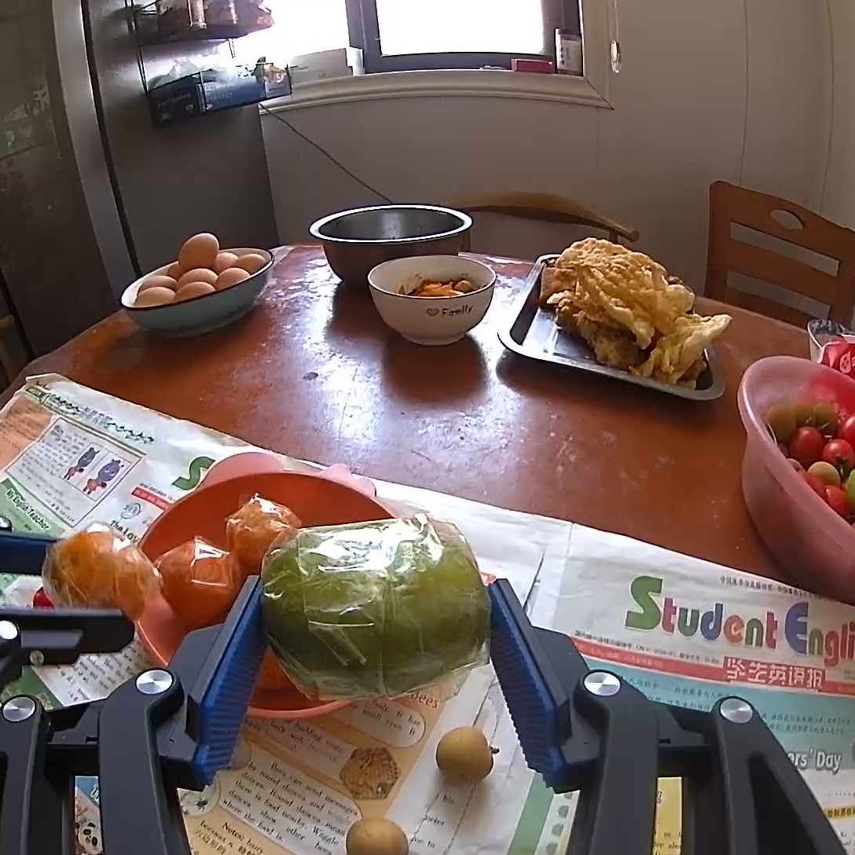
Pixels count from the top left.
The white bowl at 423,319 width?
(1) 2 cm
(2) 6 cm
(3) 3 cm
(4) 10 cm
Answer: 4
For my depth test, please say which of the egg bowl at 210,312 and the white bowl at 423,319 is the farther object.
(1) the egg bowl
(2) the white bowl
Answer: 1
